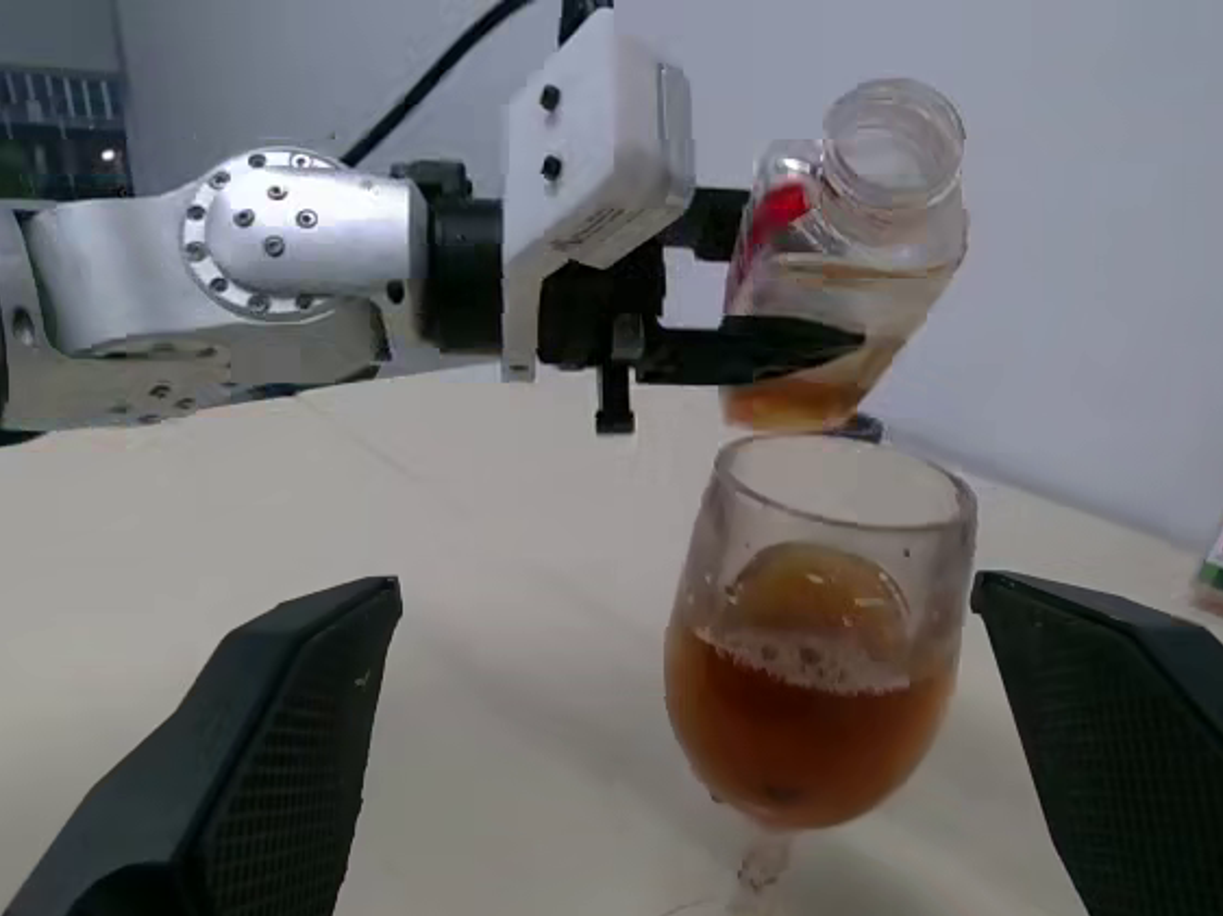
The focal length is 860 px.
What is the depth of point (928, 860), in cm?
32.8
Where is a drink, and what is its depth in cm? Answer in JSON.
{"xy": [804, 706], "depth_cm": 20.0}
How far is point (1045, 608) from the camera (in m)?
0.089
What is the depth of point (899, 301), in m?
0.249
